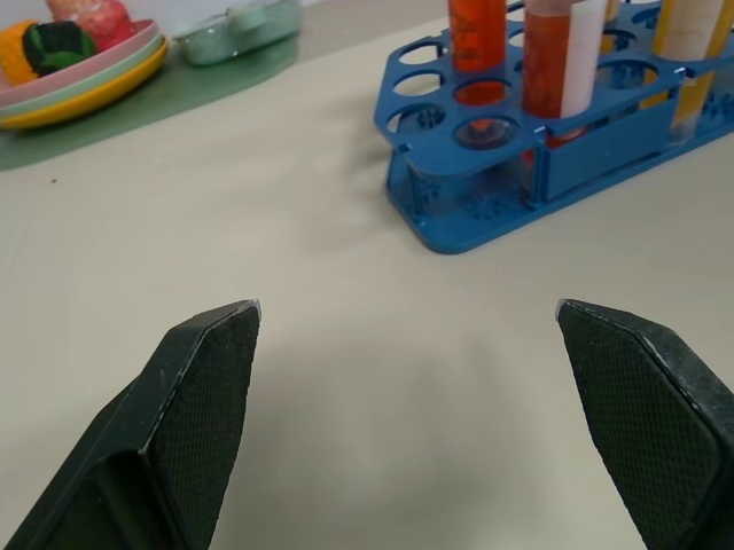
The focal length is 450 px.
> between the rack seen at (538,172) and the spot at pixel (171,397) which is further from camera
The rack seen at (538,172)
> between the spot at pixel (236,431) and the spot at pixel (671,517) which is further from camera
The spot at pixel (236,431)
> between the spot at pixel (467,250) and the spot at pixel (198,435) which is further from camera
The spot at pixel (467,250)
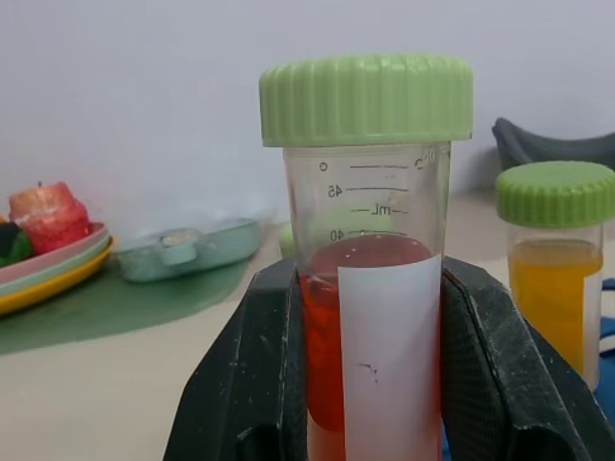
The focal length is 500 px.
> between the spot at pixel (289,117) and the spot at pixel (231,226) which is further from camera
The spot at pixel (231,226)
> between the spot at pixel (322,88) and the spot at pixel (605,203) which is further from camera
The spot at pixel (605,203)
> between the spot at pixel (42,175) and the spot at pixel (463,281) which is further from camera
The spot at pixel (42,175)
